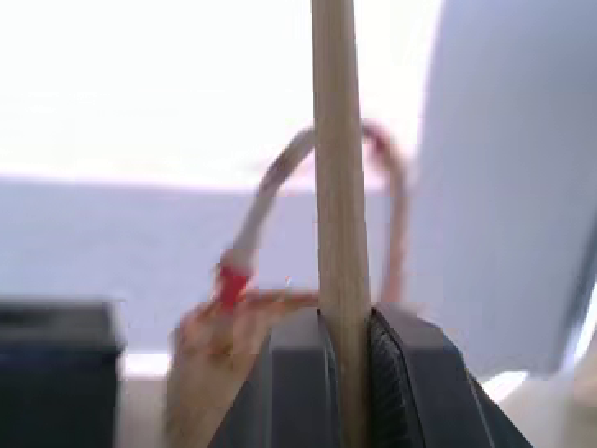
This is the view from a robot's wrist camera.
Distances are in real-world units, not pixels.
1. How far off is pixel (117, 114) from pixel (194, 368)?
About 386 millimeters.
2. Which one's nearer, pixel (194, 368) or pixel (117, 114)?
Pixel (194, 368).
3. How far is pixel (353, 117) from me, looking through this camera?
About 109 millimeters.
4. Report the depth value at pixel (246, 284).
About 406 millimeters.
5. how much farther is pixel (228, 94) compared to pixel (312, 332)
About 667 millimeters.
6. Estimate the camera's range to pixel (355, 297).
About 95 millimeters.
